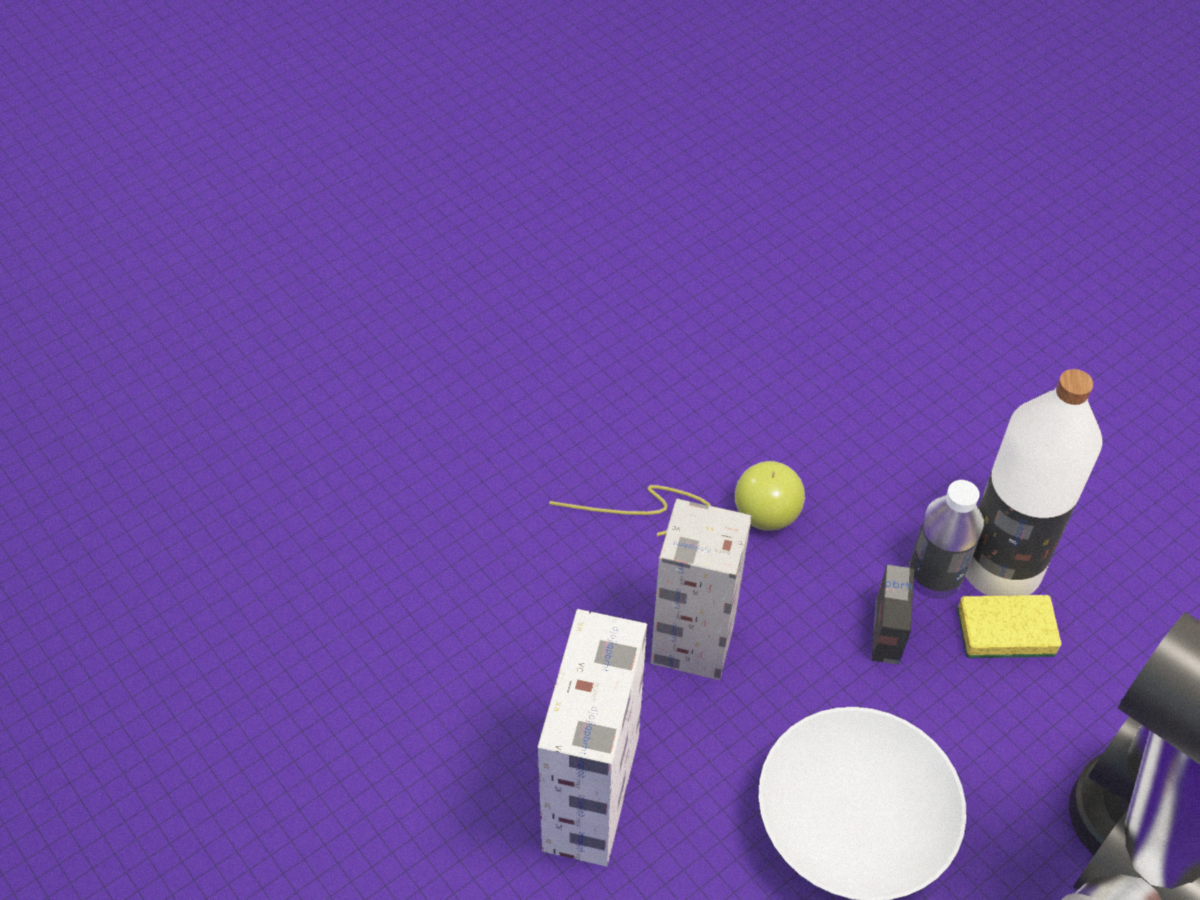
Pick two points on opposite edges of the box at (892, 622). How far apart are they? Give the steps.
Physical span ≈ 9.9 cm
Opposite edges: (889, 662), (897, 566)
Span in the image = √((897 − 889)² + (662 − 566)²) = 96 px
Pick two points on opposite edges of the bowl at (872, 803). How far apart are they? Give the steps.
Physical span ≈ 19.0 cm
Opposite edges: (760, 803), (964, 803)
Span in the image = 964 − 760 = 204 px
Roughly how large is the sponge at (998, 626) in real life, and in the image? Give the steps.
Physical span ≈ 9.9 cm
Opposite edges: (960, 627), (1056, 625)
Span in the image = √((1056 − 960)² + (627 − 625)²) = 96 px
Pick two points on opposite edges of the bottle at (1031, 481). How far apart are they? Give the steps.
Physical span ≈ 8.5 cm
Opposite edges: (994, 465), (1076, 501)
Span in the image = √((1076 − 994)² + (501 − 465)²) = 90 px
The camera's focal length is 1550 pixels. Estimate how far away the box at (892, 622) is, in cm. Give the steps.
Distance from the camera = focal length × physical span ÷ span in the image = 1550 × 9.9 ÷ 96 = 159.8 cm
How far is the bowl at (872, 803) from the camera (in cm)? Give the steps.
Distance from the camera = focal length × physical span ÷ span in the image = 1550 × 19.0 ÷ 204 = 144.4 cm
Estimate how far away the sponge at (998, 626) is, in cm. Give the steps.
Distance from the camera = focal length × physical span ÷ span in the image = 1550 × 9.9 ÷ 96 = 159.8 cm
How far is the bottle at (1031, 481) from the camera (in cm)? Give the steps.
Distance from the camera = focal length × physical span ÷ span in the image = 1550 × 8.5 ÷ 90 = 146.4 cm
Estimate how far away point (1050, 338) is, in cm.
186.4
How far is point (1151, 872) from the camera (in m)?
1.199
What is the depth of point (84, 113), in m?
2.083
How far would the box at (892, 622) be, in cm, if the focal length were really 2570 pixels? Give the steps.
Distance from the camera = focal length × physical span ÷ span in the image = 2570 × 9.9 ÷ 96 = 265.0 cm
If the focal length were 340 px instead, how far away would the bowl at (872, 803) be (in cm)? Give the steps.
Distance from the camera = focal length × physical span ÷ span in the image = 340 × 19.0 ÷ 204 = 31.7 cm
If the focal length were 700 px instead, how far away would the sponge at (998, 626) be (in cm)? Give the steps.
Distance from the camera = focal length × physical span ÷ span in the image = 700 × 9.9 ÷ 96 = 72.2 cm
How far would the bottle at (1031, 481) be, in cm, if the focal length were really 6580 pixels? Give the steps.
Distance from the camera = focal length × physical span ÷ span in the image = 6580 × 8.5 ÷ 90 = 621.4 cm
